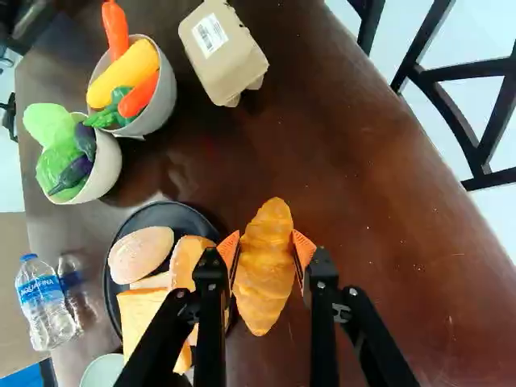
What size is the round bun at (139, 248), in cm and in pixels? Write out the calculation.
True size ≈ 6.8 cm
Edges: (131, 232), (151, 272)
Apparent size = sqrt((151 - 131)^2 + (272 - 232)^2) = 45 px
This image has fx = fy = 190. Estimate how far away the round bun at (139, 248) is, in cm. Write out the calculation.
Depth = focal length * true size / apparent size = 190 * 6.8 / 45 = 28.7 cm
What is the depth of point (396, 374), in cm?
7.7
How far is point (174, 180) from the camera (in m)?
0.335
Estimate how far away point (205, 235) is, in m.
0.298
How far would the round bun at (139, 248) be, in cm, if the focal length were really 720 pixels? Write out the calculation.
Depth = focal length * true size / apparent size = 720 * 6.8 / 45 = 108.8 cm
